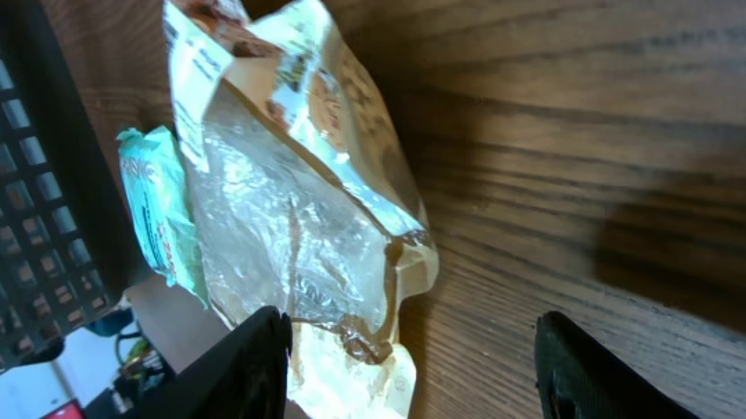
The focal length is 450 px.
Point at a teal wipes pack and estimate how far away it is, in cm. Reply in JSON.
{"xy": [154, 178], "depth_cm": 26.9}
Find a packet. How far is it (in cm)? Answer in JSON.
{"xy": [318, 246], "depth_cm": 13.2}
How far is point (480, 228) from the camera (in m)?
0.123
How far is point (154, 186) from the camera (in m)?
0.273
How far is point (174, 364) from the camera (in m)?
0.624
